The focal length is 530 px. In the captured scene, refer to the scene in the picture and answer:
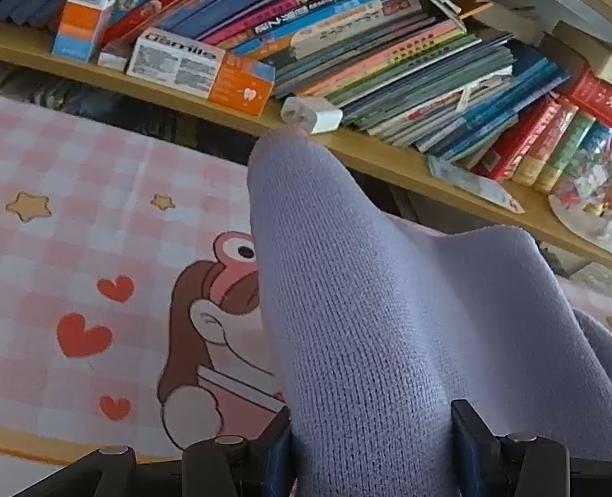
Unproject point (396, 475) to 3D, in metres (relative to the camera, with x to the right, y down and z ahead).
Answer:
(0.019, 0.050, 0.107)

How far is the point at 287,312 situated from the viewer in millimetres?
139

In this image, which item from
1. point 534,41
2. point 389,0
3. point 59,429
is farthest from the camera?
point 534,41

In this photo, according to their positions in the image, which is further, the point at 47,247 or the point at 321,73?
the point at 321,73

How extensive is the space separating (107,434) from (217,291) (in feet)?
0.457

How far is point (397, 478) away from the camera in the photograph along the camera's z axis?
0.106 metres

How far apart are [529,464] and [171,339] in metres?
0.257

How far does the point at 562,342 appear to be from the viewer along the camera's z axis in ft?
0.561

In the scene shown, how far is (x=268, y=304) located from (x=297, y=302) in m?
0.010

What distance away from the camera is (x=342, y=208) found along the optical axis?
16.2 cm

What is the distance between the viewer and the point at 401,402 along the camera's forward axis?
118mm

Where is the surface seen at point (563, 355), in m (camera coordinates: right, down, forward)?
(0.090, 0.037, 0.168)

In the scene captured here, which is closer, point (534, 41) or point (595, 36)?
point (595, 36)

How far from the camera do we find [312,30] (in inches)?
20.90

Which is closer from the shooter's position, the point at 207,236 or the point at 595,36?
the point at 207,236

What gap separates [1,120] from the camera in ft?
1.362

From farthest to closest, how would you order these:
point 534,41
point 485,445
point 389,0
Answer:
point 534,41
point 389,0
point 485,445

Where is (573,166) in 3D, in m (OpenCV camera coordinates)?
(0.341, -0.112, 0.616)

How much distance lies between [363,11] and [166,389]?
1.409ft

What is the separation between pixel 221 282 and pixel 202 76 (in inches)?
9.14

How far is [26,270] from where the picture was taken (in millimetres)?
302

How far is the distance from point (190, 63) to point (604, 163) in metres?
0.515

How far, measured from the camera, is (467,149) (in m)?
0.624
